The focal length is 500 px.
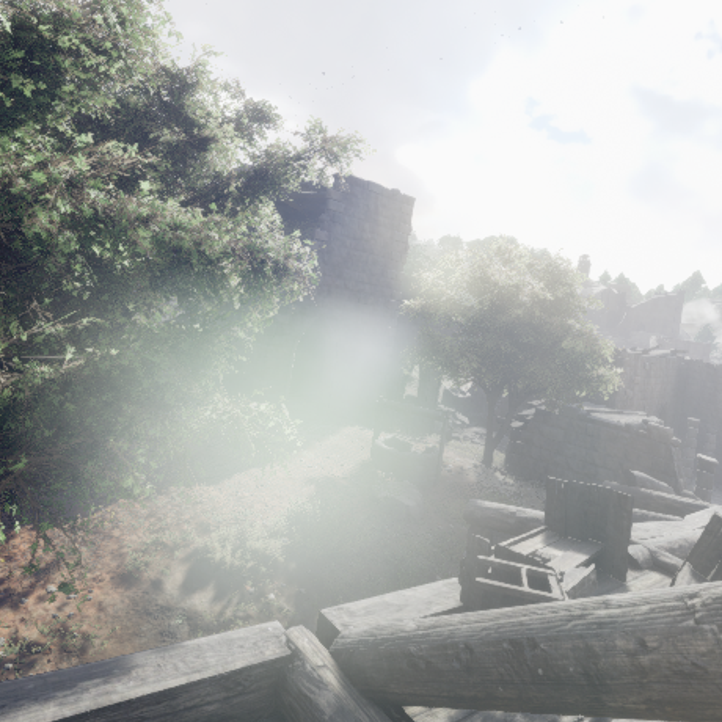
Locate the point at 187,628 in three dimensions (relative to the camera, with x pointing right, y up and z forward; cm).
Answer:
(-231, -359, 754)

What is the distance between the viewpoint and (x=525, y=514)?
7855mm

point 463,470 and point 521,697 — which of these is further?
point 463,470

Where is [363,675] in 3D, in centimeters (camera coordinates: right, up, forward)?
(4, -189, 329)

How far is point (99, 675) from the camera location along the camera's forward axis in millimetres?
3223

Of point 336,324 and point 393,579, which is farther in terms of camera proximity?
point 336,324

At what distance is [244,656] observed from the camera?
11.6 feet

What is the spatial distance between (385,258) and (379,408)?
27.2 feet

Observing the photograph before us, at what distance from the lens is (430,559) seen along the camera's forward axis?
10506 millimetres

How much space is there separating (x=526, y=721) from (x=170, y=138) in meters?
7.23

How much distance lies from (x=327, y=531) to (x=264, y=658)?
20.7 feet

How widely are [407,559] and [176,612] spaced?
14.2 ft

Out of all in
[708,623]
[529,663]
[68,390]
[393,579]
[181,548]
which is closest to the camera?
[708,623]

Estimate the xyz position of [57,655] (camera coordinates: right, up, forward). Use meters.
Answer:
(-3.59, -3.47, 6.82)

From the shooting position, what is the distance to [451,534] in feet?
38.9

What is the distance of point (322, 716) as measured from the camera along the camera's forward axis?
323cm

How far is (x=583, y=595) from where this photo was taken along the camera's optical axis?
4547mm

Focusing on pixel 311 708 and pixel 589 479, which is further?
pixel 589 479

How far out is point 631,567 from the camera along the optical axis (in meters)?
6.11

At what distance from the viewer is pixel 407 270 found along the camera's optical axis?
35.2m

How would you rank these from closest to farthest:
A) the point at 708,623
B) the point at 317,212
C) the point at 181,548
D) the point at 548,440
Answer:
the point at 708,623 < the point at 181,548 < the point at 548,440 < the point at 317,212

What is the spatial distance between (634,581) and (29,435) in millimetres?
6050

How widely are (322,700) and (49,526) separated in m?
1.91
